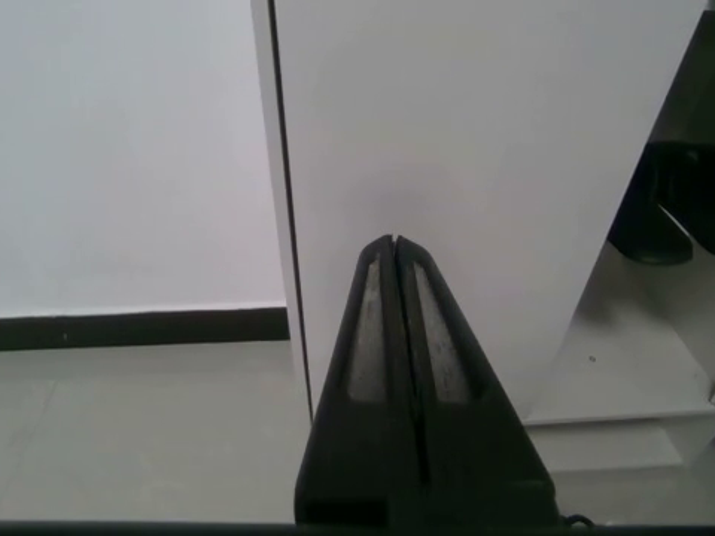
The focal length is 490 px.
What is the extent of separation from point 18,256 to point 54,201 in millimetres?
120

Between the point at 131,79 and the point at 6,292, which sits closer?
the point at 131,79

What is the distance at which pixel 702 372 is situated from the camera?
58.4 cm

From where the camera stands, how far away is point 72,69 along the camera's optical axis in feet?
1.684

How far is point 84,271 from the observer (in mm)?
691

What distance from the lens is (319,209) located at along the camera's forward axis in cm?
31.8

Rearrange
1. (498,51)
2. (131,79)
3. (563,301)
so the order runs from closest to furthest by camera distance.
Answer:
(498,51), (563,301), (131,79)

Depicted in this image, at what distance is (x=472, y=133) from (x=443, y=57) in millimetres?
51

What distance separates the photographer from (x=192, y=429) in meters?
0.681

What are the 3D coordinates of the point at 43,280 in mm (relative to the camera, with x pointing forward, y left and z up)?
(697, 453, -18)

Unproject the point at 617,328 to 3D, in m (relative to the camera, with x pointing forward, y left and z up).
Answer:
(0.643, -0.345, -0.080)

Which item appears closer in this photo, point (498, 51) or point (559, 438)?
point (498, 51)

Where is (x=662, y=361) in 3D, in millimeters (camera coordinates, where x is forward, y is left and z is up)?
(604, -381, -116)

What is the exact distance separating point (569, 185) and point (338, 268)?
169 millimetres

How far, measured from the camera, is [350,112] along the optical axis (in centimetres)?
27.7

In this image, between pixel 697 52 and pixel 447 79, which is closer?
pixel 447 79

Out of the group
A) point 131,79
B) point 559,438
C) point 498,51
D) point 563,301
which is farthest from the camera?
point 559,438

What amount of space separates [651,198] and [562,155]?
0.236 meters

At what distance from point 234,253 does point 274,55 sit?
0.465 m

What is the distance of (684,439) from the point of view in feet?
2.067

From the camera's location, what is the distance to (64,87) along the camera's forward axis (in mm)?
525

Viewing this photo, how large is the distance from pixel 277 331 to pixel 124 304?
0.772ft

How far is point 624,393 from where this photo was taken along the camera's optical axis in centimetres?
57.0
